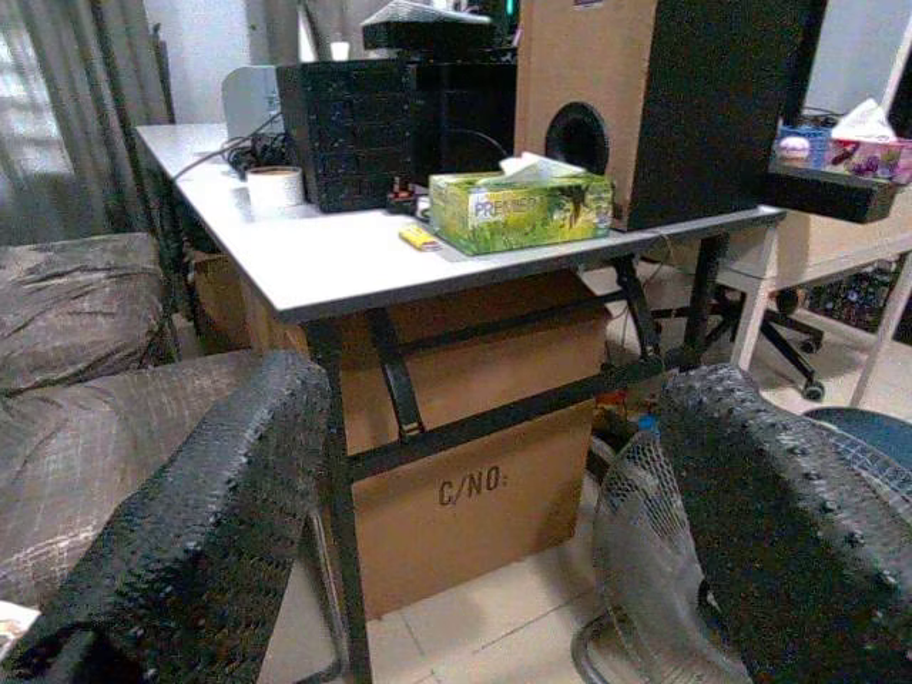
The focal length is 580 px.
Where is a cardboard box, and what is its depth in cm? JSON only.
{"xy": [486, 220], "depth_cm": 63.0}
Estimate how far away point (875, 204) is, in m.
0.781
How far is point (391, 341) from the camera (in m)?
0.716
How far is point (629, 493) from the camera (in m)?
0.844
